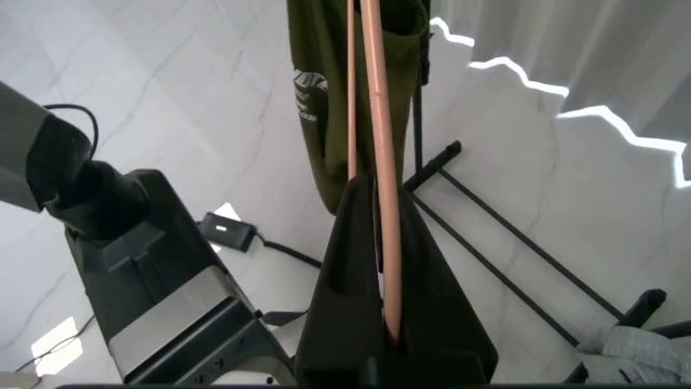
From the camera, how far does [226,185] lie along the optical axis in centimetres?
142.0

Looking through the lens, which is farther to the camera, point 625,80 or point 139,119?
point 139,119

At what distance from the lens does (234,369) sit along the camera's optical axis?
15.49 inches

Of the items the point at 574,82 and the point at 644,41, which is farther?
the point at 574,82

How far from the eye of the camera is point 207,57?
6.028 feet

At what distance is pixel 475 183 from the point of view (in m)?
1.234

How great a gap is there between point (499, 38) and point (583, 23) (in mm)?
326

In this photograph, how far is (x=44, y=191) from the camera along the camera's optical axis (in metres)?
0.352

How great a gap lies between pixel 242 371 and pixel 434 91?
4.419 ft

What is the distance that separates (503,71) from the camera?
143.8 cm

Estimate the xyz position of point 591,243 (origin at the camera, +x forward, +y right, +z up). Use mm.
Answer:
(1063, 767, -153)

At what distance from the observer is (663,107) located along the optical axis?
1041 millimetres

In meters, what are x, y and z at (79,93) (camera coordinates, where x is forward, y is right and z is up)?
(1.865, -1.435, 0.548)

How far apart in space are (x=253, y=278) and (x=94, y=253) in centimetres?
78.9

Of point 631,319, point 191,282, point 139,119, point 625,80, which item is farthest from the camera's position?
point 139,119

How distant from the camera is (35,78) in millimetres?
2013

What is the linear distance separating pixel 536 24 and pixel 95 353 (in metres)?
1.919

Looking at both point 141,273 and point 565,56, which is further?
point 565,56

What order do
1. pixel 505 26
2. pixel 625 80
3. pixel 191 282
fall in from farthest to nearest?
1. pixel 505 26
2. pixel 625 80
3. pixel 191 282

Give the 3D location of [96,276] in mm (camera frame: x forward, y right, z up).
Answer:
(444, -319, -106)

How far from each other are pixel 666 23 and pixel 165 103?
1.923m

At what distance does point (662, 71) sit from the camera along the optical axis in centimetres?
99.3

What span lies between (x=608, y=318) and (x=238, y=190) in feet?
4.245
